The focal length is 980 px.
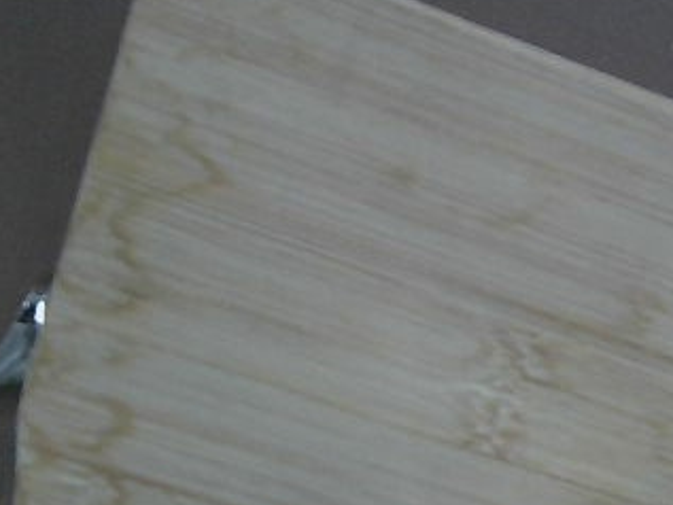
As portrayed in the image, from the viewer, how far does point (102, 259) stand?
15.9 centimetres

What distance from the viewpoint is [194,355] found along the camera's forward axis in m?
0.160

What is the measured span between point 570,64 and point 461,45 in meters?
0.017

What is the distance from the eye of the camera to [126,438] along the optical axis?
16.3 cm

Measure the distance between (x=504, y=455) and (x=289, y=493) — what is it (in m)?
0.036

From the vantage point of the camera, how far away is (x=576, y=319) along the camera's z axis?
0.157 meters

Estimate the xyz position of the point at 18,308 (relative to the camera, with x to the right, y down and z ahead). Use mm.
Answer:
(-54, 10, 174)

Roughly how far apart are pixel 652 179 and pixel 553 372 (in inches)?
1.39

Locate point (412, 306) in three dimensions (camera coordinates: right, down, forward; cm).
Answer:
(1.2, 0.9, 15.8)

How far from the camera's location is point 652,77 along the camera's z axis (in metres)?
0.163

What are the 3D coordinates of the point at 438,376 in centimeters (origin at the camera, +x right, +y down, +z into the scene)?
(1.7, 2.0, 15.9)

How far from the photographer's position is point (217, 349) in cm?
16.0

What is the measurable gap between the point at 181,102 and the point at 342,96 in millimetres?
24

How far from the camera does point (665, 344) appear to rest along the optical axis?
157mm

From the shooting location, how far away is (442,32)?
0.152m

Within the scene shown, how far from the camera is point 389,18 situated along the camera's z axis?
0.499 feet

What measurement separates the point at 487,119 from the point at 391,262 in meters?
0.027
